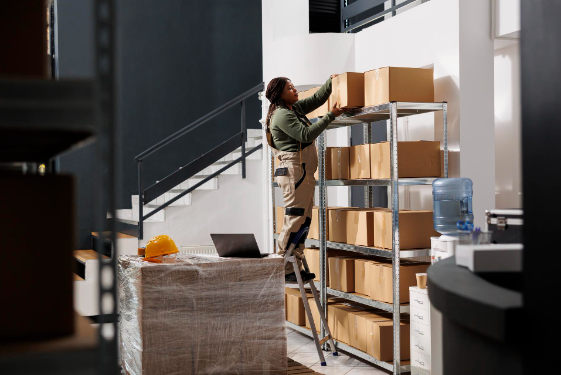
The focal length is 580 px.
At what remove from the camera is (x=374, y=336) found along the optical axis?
4.29 m

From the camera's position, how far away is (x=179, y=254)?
4.11 metres

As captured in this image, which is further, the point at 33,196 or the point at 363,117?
the point at 363,117

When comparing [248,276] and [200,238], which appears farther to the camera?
[200,238]

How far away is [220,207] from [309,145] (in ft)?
9.34

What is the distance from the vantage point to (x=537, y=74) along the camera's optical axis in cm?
124

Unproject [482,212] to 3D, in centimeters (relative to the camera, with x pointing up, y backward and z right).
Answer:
(-19, -454, 157)

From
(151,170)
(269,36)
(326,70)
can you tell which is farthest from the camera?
(151,170)

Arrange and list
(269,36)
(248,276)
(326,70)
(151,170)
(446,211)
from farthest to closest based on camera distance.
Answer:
(151,170) > (269,36) > (326,70) > (446,211) > (248,276)

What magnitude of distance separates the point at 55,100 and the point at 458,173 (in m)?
4.03

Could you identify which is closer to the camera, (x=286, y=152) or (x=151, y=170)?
(x=286, y=152)

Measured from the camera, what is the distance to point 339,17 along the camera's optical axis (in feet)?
30.4

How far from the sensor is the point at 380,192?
681 cm

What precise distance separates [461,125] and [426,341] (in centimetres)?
168

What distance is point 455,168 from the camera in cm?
453

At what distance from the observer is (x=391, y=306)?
4.21 m

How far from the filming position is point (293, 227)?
466 cm

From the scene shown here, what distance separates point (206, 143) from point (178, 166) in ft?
1.94

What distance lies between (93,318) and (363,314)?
3203mm

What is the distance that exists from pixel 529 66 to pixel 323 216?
3.87 meters

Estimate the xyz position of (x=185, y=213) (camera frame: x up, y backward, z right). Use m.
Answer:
(-0.31, -7.13, -1.16)

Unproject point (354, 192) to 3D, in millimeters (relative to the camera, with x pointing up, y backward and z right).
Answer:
(-67, -7385, 941)

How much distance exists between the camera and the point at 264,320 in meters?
3.72
